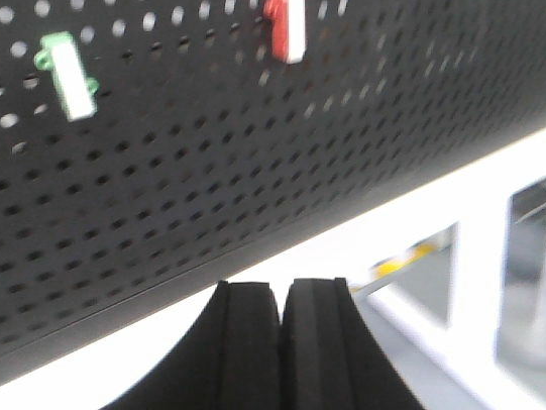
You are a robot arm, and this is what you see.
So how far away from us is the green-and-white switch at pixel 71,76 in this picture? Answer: roughly 9.3 inches
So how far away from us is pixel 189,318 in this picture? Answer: roughly 13.8 inches
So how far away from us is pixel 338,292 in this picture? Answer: roughly 4.1 inches
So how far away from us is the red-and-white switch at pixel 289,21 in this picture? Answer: roughly 11.0 inches
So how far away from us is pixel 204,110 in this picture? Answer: roughly 11.6 inches
